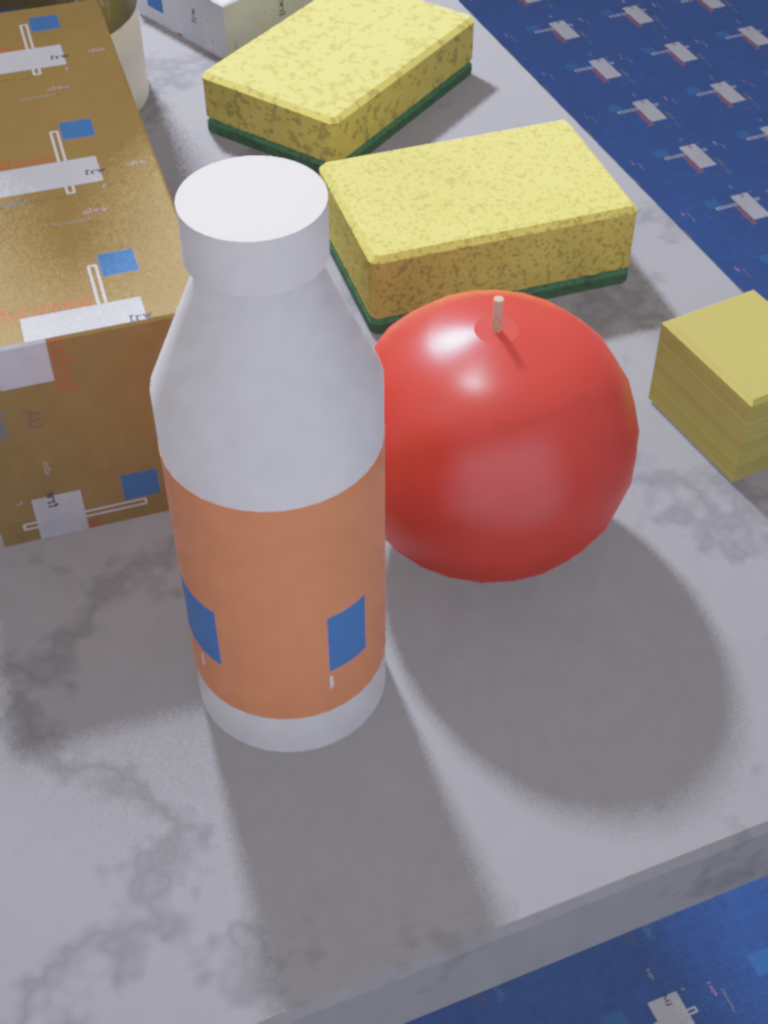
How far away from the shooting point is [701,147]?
7.565 ft

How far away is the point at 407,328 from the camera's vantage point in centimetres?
37.3

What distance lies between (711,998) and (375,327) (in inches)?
39.51

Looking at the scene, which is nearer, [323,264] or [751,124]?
[323,264]

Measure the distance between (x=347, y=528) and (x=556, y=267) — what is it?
211mm

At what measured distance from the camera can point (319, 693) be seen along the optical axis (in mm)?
346

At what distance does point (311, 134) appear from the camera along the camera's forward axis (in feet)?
1.781

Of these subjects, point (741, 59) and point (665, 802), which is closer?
point (665, 802)

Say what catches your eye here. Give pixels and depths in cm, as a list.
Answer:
- bottle [273, 461]: 28.5 cm
- block [718, 381]: 41.8 cm

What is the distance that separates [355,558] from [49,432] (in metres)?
0.116

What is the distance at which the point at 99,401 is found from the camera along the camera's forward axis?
385 mm

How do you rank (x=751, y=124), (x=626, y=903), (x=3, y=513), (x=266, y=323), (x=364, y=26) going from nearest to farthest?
(x=266, y=323) → (x=626, y=903) → (x=3, y=513) → (x=364, y=26) → (x=751, y=124)

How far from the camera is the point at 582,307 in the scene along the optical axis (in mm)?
494

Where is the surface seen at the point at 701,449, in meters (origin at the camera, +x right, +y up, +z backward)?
(0.102, 0.020, -0.439)

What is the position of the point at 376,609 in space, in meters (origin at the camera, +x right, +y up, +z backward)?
(-0.002, -0.025, -0.344)

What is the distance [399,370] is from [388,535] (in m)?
0.047

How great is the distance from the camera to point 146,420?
1.296 ft

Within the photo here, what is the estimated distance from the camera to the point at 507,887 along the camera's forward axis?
1.099 feet
